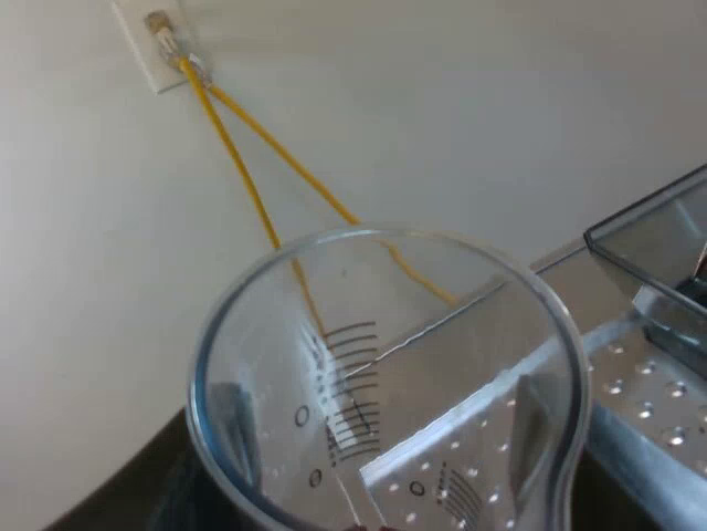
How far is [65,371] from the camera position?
0.97 m

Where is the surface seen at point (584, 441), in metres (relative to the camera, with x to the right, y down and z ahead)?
(0.030, 0.022, 0.091)

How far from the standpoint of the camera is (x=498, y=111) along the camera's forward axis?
1.10 meters

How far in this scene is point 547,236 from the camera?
1237mm

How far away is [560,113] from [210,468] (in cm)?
115.9

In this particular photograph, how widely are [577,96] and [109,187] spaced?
77.1 cm

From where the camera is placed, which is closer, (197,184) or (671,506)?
(671,506)

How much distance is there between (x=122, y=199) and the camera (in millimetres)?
905

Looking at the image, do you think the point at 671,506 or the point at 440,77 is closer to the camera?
the point at 671,506

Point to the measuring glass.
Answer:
(381, 332)

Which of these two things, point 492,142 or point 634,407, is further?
point 492,142

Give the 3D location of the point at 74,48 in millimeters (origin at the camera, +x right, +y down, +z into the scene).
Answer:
(-346, -282, 813)

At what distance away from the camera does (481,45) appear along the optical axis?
1037 mm

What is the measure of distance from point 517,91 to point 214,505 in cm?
109.5

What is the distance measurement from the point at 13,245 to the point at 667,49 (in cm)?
110.1

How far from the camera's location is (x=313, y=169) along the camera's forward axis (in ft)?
3.28

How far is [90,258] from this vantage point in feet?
3.02

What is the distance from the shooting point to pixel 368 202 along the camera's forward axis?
3.466 feet
